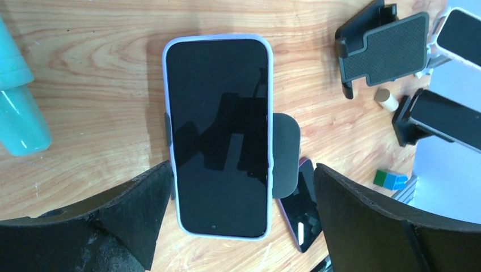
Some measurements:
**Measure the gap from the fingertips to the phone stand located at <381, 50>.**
about 9.1 inches

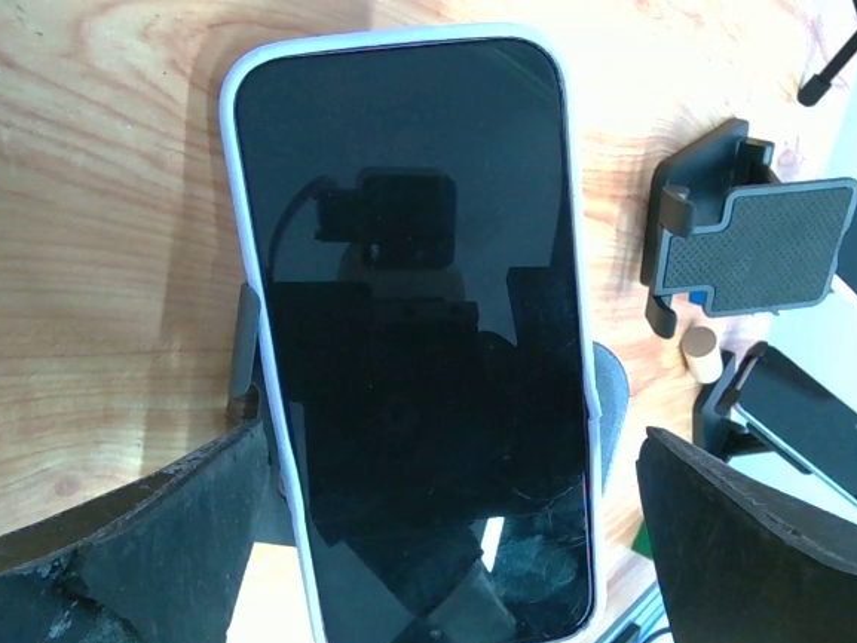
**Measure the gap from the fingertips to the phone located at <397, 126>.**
about 2.7 inches

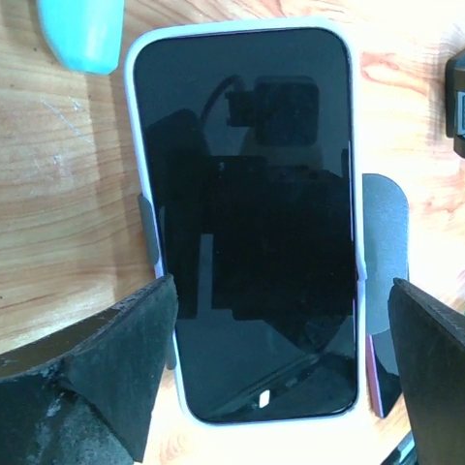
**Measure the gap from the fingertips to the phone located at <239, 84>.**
about 2.7 inches

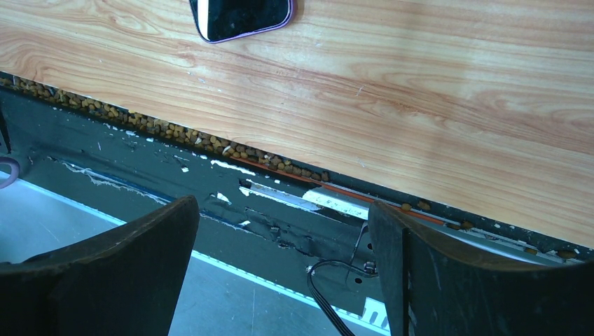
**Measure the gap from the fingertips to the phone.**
about 4.9 inches

